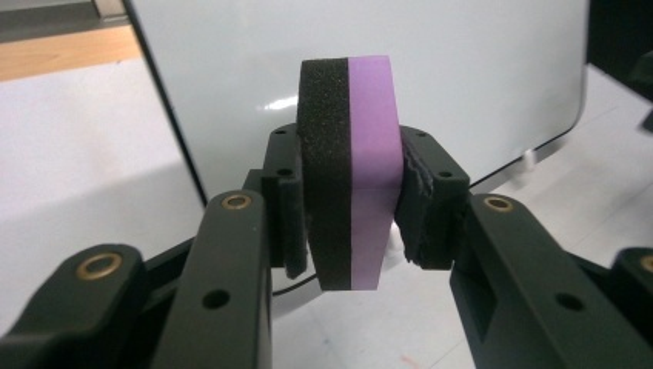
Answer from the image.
The distance from the camera to the board at (476, 69) is 261 millimetres.
The direct distance between the eraser at (350, 174) and the spot at pixel (475, 259) works out to 40 millimetres.
Of the spot at pixel (87, 149) and the eraser at (350, 174), the camera is farther from the spot at pixel (87, 149).
From the viewpoint of this photo, the spot at pixel (142, 274) is 62 millimetres away.
